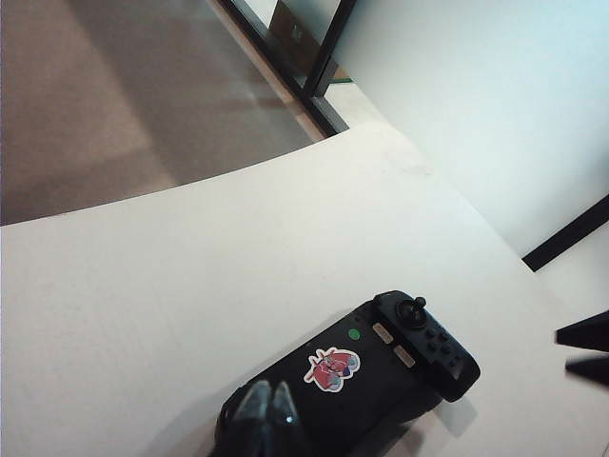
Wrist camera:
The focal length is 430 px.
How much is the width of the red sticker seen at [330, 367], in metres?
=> approximately 0.034m
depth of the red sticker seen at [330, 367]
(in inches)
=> approximately 13.2in
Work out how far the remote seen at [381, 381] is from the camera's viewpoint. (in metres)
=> approximately 0.344m
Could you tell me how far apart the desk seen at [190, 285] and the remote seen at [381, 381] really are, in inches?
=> approximately 7.0in
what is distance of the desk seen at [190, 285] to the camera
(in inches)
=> approximately 14.6in
